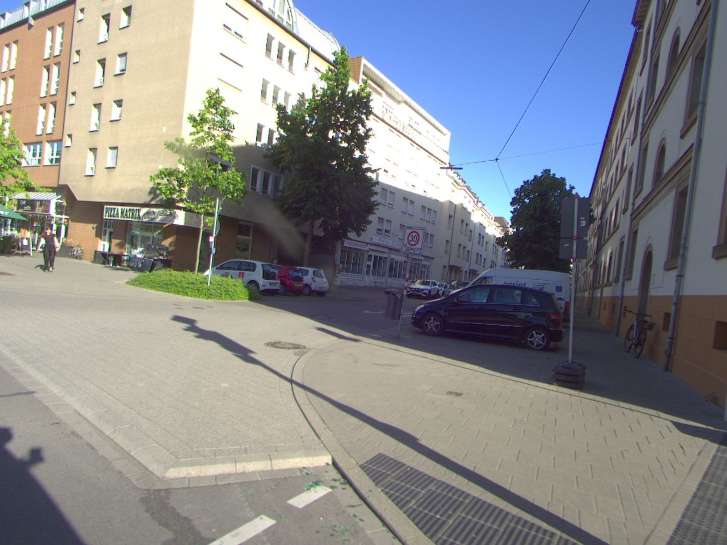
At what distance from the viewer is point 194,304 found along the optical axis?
13.8 meters

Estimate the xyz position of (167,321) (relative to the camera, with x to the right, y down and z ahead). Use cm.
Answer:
(-428, 104, 995)

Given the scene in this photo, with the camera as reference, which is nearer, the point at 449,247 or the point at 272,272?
the point at 272,272

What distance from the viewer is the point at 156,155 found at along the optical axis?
25.5 metres

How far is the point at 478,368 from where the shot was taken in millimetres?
7839

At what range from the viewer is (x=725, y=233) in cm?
721

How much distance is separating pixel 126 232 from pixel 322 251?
51.2 feet

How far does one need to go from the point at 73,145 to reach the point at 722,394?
117ft

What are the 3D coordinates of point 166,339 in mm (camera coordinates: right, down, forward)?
(-3424, 1126, 7944)

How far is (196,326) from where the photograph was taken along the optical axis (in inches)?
381

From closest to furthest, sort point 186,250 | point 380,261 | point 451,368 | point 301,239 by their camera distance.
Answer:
1. point 451,368
2. point 186,250
3. point 301,239
4. point 380,261

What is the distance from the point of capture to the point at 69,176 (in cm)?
3067

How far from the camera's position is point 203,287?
52.6 feet

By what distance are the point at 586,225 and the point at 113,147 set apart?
1128 inches

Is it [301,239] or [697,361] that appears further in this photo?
[301,239]

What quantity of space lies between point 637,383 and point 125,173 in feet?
92.0

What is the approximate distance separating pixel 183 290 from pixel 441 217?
43.1m

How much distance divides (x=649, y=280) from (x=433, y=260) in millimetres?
41518

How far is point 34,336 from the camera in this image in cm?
710

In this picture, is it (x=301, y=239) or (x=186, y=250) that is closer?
(x=186, y=250)

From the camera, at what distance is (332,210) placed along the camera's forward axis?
82.6 ft

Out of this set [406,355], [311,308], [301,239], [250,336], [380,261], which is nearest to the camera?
[406,355]

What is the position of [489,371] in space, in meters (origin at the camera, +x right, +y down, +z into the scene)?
(2.21, 1.66, 7.72)
